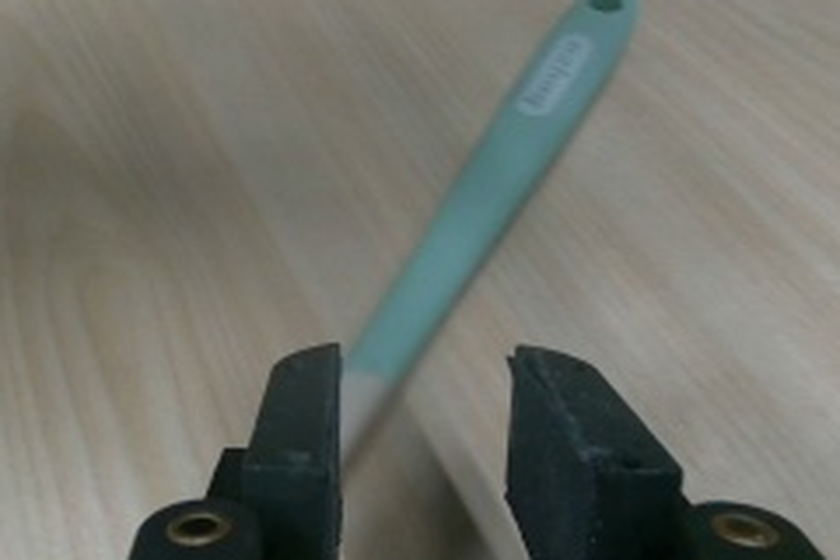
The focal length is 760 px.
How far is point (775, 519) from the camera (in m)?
0.069
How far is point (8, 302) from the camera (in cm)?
14.8
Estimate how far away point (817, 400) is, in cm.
12.0
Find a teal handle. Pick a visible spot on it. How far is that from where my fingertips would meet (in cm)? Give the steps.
Where the fingertips would meet: pixel (422, 404), depth ≈ 11.2 cm
Teal handle: pixel (568, 71), depth ≈ 15.0 cm
Ahead = object depth - fingertip depth = 15.0 - 11.2 = 3.8 cm
Right of the fingertips ≈ 3.2 cm
Down from the fingertips ≈ -6.4 cm
Distance = sqrt(ahead^2 + right^2 + down^2) = sqrt(3.8^2 + 3.2^2 + (-6.4)^2) = 8.1 cm
